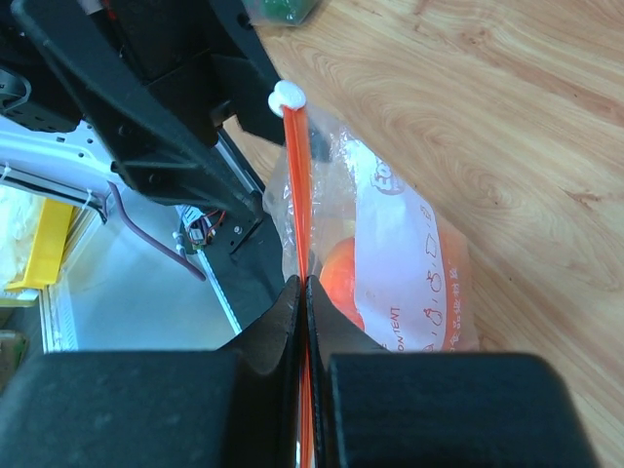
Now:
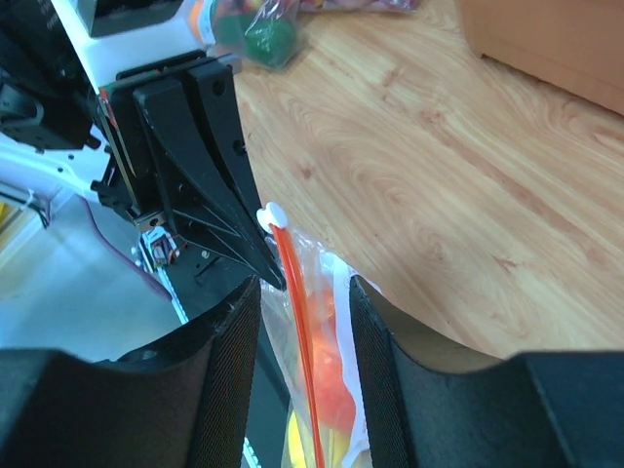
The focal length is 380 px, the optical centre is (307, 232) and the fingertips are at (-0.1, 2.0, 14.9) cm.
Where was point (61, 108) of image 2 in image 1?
[44, 79]
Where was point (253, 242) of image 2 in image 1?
[212, 167]
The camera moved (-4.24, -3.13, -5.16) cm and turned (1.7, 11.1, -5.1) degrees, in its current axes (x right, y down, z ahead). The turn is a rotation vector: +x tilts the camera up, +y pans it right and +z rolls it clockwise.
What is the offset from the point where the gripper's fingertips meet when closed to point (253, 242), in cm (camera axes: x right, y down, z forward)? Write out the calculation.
Same point in image 1: (212, 167)
Lens distortion: small
With the camera's turn undone = (212, 167) rotated by (-1.7, -11.1, 5.1) degrees = (136, 162)
Shift in x = 136 − 253 = -117 px
Pixels from centre = 136 − 307 = -171 px
Depth = (focal length × move right − pixels from centre × move ahead) ÷ shift = (380 × (-4.24) − (-171) × (-5.16)) ÷ (-117) = (-1611.2 − 882.36) ÷ (-117) = -2493.56 ÷ (-117) = 21.3 cm
Right of the camera = (x − centre x) × depth ÷ focal length = (253 − 307) × 21.3 ÷ 380 = -3.0 cm
Down from the camera = (y − centre y) × depth ÷ focal length = (242 − 232) × 21.3 ÷ 380 = 0.6 cm
From the fingertips = (right, down, depth) − fingertips = (-3.0, 0.6, 21.3) − (-0.1, 2.0, 14.9) = (-2.9, -1.4, 6.4) cm
Between the fingers? no
